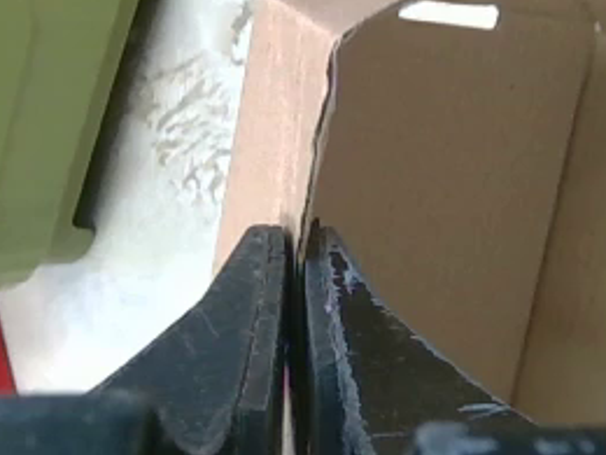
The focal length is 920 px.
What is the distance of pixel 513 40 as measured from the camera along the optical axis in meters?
0.21

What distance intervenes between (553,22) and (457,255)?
0.195ft

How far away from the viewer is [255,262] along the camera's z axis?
0.414ft

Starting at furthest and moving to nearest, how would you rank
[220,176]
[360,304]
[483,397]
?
[220,176] → [360,304] → [483,397]

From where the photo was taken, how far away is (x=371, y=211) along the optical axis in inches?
7.91

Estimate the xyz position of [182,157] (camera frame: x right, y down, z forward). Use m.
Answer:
(-0.050, -0.030, 0.384)

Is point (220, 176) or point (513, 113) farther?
point (220, 176)

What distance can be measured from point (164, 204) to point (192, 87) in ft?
0.17

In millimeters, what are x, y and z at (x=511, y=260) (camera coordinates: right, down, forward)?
(52, 8, 232)

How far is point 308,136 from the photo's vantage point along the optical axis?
0.13 meters

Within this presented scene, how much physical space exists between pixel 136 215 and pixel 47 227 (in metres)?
0.04

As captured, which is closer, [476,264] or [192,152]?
[476,264]

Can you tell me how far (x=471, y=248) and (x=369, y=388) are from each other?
0.469ft

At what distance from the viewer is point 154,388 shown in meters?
0.09

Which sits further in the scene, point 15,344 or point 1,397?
point 15,344

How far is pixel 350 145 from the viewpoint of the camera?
0.19 metres

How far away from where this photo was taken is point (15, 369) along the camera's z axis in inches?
21.03

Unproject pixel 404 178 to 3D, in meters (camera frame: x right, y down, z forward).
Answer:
(0.022, -0.011, 0.203)

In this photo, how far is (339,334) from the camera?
0.323ft

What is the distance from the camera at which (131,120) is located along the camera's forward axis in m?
0.42

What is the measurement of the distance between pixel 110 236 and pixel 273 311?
341mm

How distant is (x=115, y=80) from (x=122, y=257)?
0.08m

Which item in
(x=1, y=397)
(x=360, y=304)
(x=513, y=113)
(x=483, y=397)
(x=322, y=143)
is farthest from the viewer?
(x=513, y=113)
